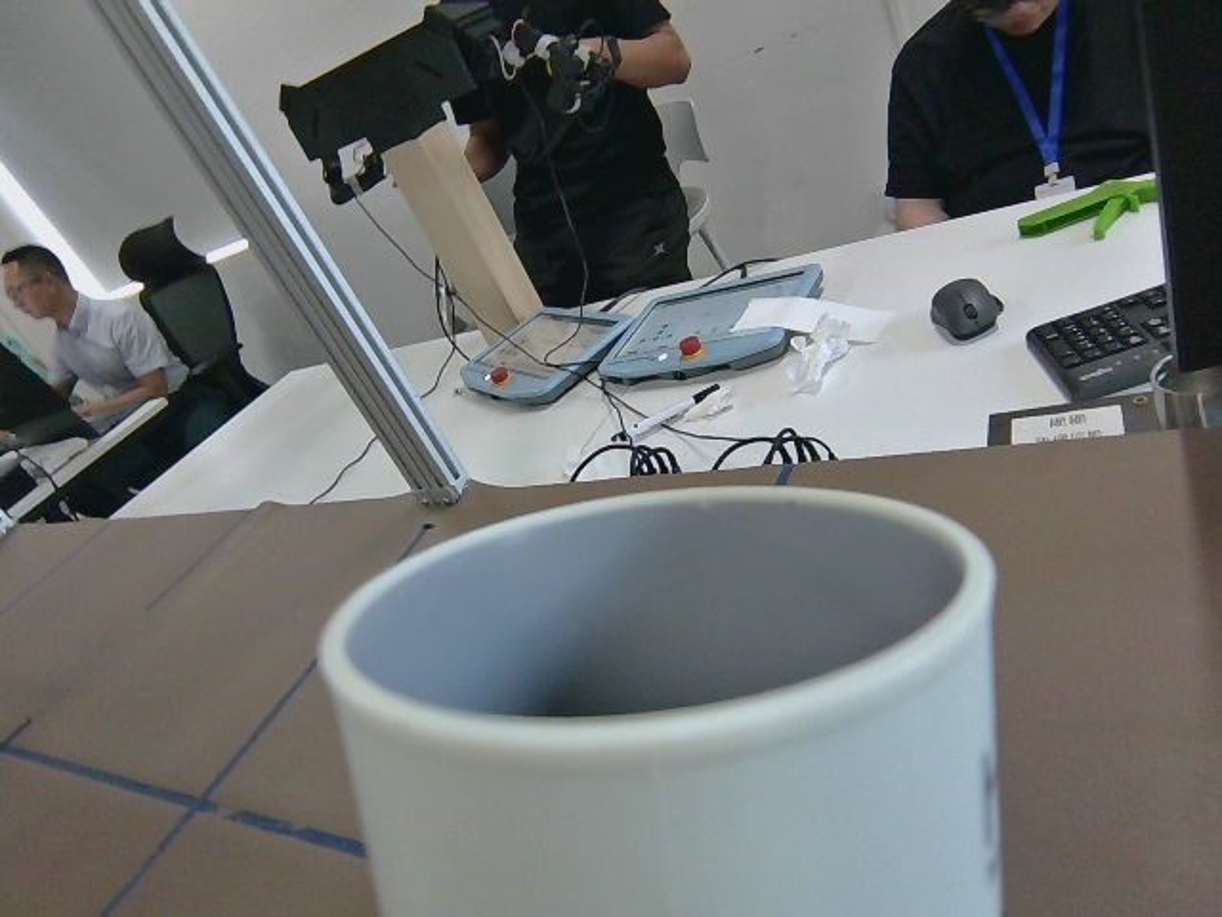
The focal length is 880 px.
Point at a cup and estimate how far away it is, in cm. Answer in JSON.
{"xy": [592, 753], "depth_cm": 7.7}
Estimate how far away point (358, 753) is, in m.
0.096
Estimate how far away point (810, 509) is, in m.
0.139
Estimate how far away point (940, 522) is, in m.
0.122
